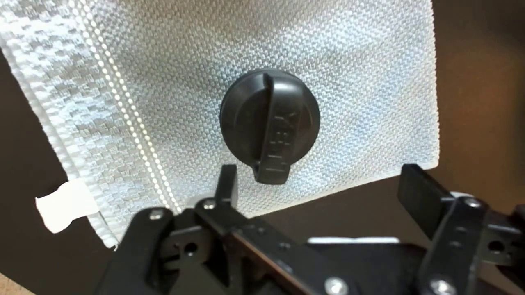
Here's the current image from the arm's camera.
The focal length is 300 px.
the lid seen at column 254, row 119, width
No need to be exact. 0.07 m.
